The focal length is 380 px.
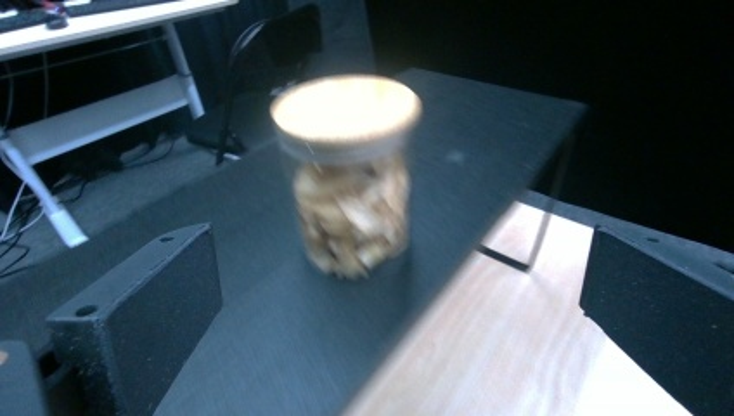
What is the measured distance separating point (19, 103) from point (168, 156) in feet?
2.09

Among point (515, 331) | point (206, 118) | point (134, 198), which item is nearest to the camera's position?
point (515, 331)

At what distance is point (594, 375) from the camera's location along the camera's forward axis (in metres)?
0.37

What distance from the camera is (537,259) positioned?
50.2 centimetres

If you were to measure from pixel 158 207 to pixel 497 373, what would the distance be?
391 mm

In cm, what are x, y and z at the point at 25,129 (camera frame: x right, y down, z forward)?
(-140.7, -32.6, 153.3)

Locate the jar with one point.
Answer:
(350, 174)

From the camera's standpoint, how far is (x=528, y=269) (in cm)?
48.7

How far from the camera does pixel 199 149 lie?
212.3 centimetres

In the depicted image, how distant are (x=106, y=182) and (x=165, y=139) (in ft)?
1.55

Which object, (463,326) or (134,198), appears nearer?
(463,326)

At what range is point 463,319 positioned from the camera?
0.43m

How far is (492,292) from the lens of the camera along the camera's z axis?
0.46 metres

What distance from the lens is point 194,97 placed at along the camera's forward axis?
1.94 metres

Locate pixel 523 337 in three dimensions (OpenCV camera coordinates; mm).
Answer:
(170, 140, 407)

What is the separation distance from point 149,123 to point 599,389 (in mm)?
2470

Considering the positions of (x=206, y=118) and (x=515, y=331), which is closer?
(x=515, y=331)

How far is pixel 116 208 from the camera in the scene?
171.8cm
